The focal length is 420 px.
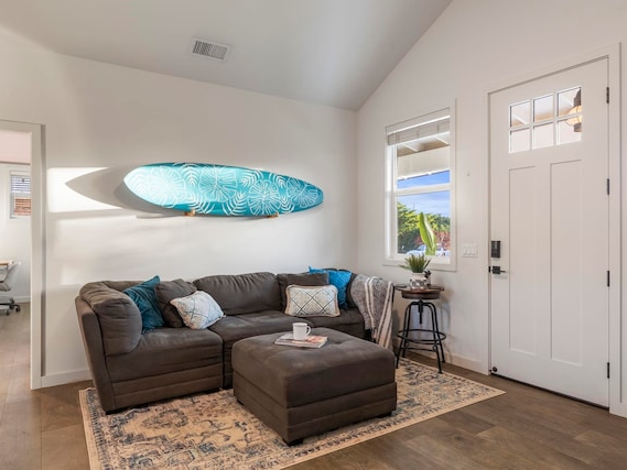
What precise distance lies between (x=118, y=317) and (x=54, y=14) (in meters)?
2.31

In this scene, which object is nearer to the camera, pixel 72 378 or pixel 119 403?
pixel 119 403

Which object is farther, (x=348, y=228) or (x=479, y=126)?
(x=348, y=228)

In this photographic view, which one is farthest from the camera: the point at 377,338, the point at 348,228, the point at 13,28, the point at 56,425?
the point at 348,228

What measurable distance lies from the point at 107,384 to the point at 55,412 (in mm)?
445

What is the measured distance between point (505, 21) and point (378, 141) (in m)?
1.75

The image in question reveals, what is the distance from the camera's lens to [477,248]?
3.70 meters

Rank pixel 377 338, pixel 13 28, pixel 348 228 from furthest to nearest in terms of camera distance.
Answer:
pixel 348 228, pixel 377 338, pixel 13 28

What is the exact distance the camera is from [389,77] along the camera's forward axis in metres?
4.68

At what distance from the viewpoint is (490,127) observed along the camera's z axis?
11.9ft

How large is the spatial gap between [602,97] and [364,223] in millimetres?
2716

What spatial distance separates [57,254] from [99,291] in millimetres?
680

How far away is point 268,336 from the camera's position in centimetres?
302

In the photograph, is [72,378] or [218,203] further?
[218,203]

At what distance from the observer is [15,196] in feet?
25.5

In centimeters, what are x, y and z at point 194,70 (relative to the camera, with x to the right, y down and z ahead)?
(-112, -154, 395)

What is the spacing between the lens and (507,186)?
349 centimetres

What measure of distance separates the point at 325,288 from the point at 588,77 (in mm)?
2697

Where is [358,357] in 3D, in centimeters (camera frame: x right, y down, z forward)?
(28, 75, 259)

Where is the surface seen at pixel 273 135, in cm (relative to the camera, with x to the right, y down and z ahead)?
(-43, -108, 457)

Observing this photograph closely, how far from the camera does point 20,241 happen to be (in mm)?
7754

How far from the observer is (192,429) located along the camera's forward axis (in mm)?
2566

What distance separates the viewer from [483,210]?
3.66 meters
